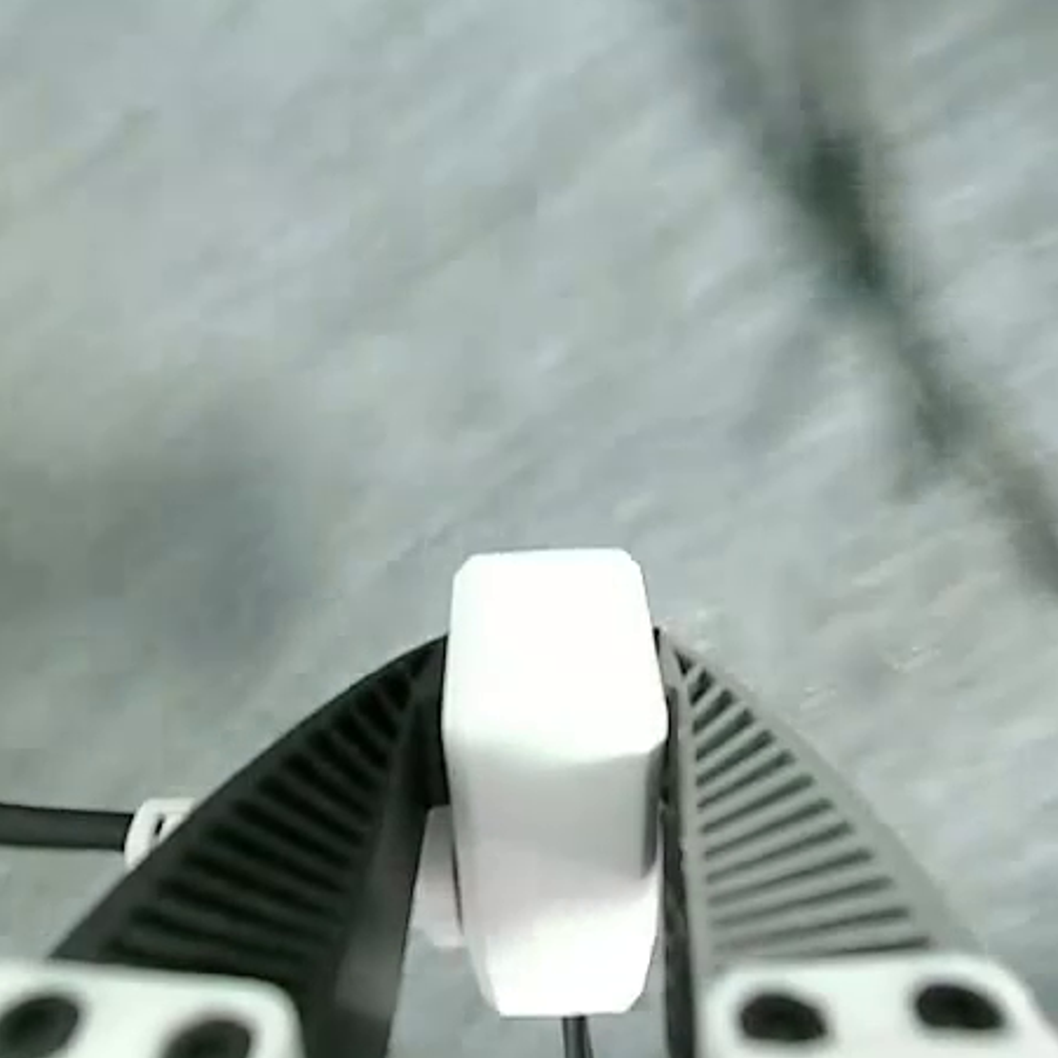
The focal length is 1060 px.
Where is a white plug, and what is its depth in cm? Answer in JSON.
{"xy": [543, 782], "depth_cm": 11.4}
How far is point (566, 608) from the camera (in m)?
0.126
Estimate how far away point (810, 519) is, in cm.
19.2
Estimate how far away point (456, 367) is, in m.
0.184
